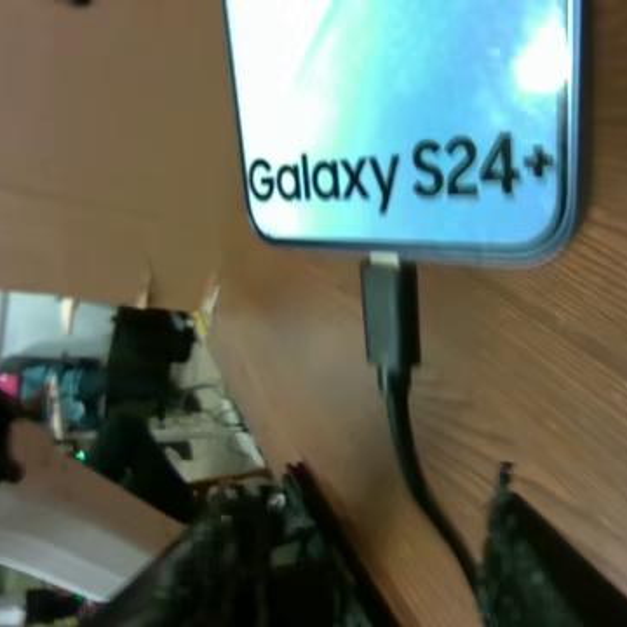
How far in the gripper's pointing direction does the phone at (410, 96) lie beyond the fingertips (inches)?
0.9 inches
